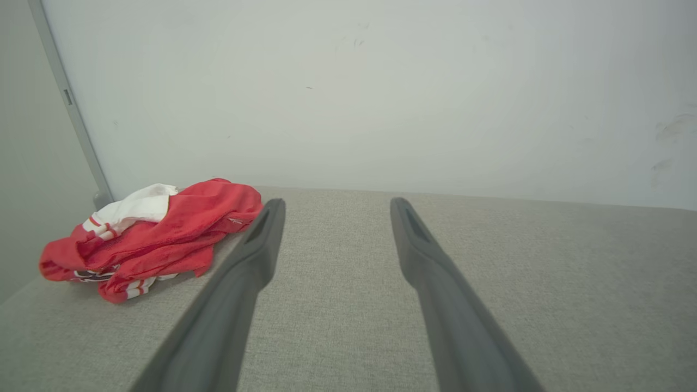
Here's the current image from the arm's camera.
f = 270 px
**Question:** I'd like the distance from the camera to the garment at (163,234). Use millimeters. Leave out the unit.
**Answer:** 267

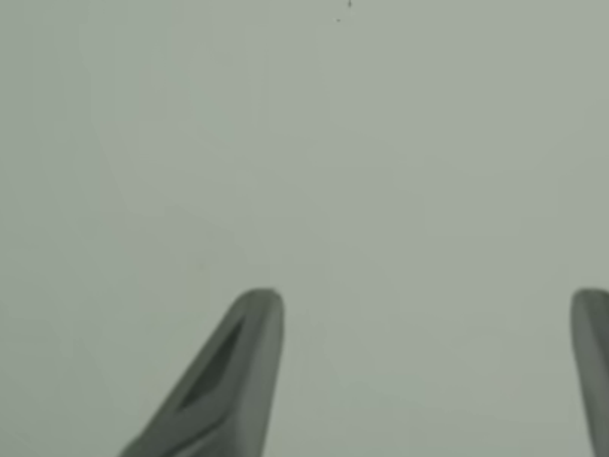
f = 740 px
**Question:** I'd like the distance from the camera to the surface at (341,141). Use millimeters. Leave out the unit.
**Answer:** 618

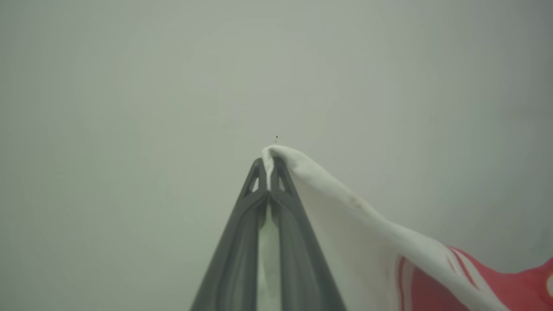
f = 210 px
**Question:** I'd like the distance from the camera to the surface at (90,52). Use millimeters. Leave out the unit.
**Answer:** 325

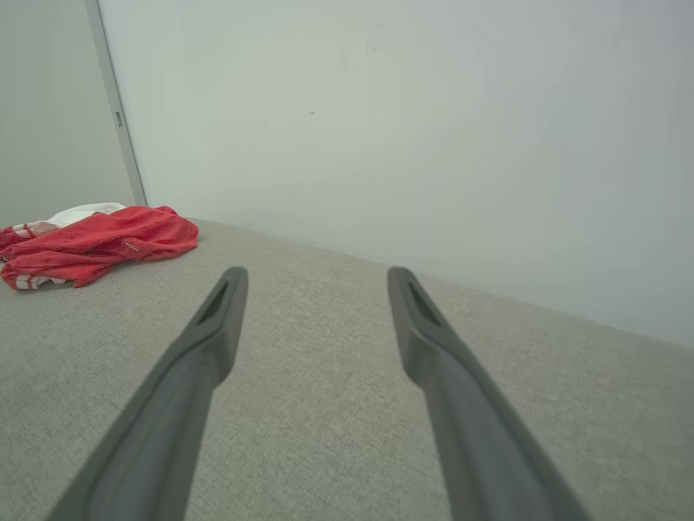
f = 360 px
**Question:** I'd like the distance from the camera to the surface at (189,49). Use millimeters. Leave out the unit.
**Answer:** 693

